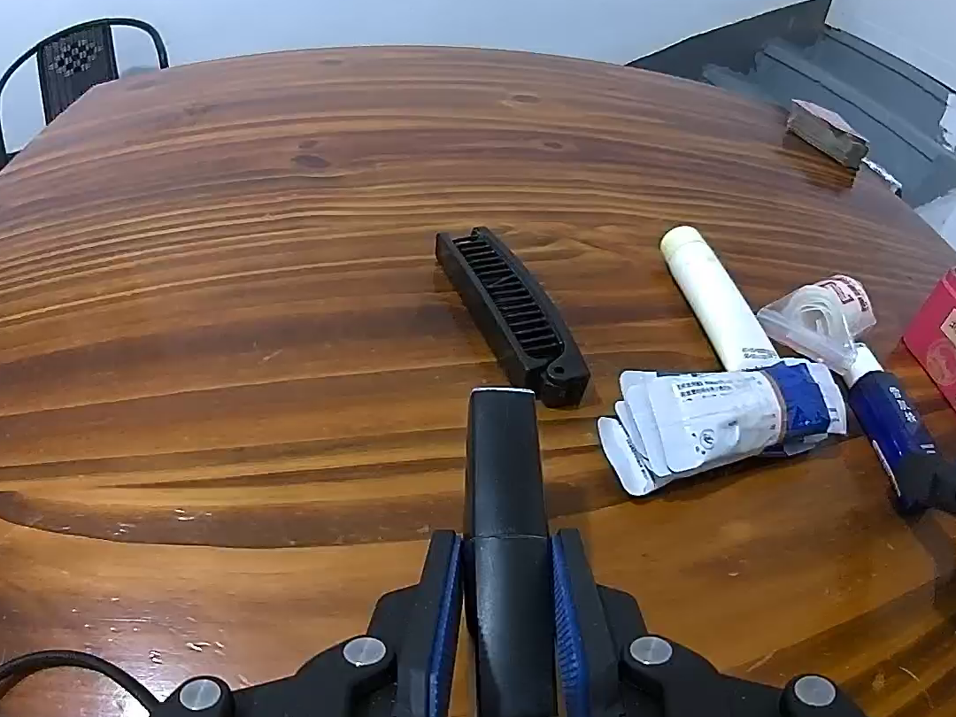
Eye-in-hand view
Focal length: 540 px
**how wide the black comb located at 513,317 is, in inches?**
Roughly 1.2 inches.

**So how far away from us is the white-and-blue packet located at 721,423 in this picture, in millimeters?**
I'd say 168 millimeters.

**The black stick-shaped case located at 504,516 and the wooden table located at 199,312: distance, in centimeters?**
Somewhere around 17.1 centimeters.

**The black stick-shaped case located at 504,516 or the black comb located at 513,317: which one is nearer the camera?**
The black stick-shaped case, it seems.

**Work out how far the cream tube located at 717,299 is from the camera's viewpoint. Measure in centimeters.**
I'd say 23.0 centimeters.

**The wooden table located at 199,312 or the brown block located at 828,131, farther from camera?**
The brown block lies farther out.

